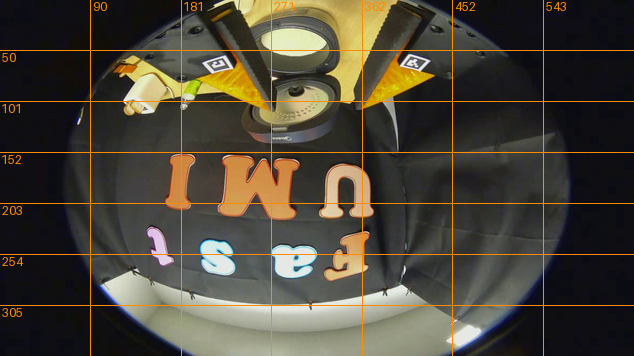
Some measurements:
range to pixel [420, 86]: 730 mm
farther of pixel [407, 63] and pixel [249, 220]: pixel [249, 220]
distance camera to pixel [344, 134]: 907 mm
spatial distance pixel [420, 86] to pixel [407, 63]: 1033 mm
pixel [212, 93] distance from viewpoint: 697 mm
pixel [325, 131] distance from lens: 332 mm
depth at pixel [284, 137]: 310 mm
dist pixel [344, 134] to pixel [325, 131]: 613 mm
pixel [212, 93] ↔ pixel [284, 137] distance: 792 mm
